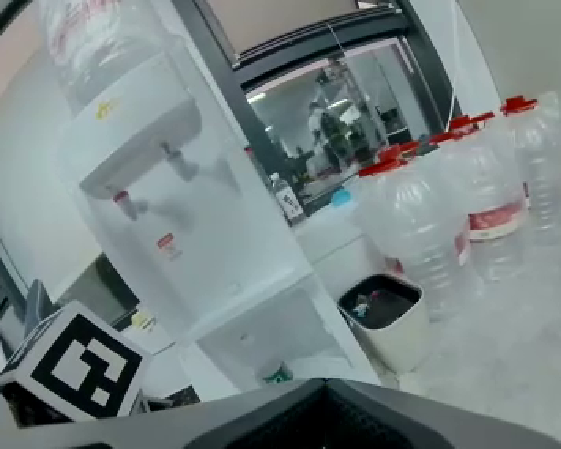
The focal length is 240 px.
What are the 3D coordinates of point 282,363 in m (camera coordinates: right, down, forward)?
(-0.005, 0.338, 0.526)

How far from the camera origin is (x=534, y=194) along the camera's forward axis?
507 mm

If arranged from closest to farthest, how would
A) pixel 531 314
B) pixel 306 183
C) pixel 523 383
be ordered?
pixel 523 383, pixel 531 314, pixel 306 183

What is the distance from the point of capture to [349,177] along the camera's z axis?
4.004 ft

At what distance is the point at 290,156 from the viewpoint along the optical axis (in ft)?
3.862

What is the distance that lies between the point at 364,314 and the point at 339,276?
168 mm

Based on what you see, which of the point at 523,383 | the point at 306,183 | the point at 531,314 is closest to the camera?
the point at 523,383

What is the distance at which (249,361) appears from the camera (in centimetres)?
51.0

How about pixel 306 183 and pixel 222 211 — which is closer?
pixel 222 211

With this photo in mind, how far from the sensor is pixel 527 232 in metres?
0.508

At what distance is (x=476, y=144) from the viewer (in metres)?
0.525

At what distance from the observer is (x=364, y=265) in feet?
2.434

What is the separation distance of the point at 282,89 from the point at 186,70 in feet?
2.831

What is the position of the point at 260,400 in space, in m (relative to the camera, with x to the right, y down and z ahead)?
(-0.010, 0.063, 0.072)

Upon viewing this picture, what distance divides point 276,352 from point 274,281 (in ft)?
0.804

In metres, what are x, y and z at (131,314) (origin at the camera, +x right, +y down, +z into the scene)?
(-0.785, 0.427, 1.115)

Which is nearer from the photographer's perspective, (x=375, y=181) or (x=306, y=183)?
(x=375, y=181)

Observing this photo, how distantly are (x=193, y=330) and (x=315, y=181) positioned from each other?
3.124 feet

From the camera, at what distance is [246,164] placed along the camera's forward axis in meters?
0.384

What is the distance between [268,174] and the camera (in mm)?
986

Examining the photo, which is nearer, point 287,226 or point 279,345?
point 287,226

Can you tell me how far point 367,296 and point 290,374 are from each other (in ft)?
1.064

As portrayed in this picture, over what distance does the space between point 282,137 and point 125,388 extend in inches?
45.41
